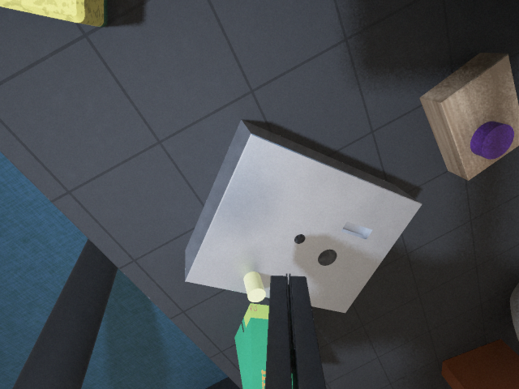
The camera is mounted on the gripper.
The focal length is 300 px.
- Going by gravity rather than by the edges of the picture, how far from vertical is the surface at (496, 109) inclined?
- 90°
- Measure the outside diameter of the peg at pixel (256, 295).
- 0.010 m
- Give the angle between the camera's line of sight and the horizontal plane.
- 61°
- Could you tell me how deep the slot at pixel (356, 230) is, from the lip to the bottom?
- 0.005 m
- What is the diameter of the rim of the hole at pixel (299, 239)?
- 0.007 m
